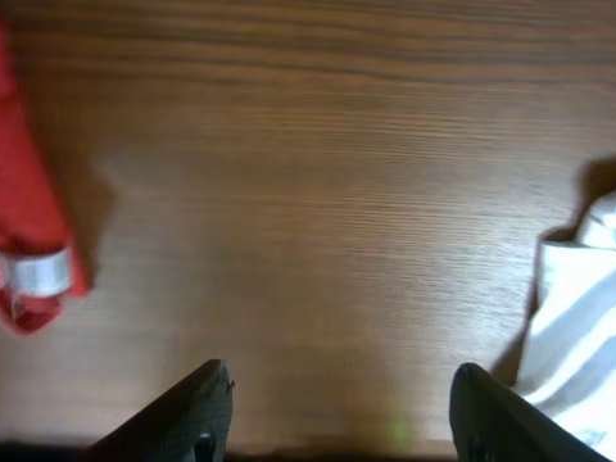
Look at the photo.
Query: Based on this wrist cam shot, is the fabric at (x=0, y=222) left of where the TCP is now? (Y/N)
Result: Y
Query: What's the depth of the fabric at (x=0, y=222) in this frame?
Result: It's 24.2 cm away.
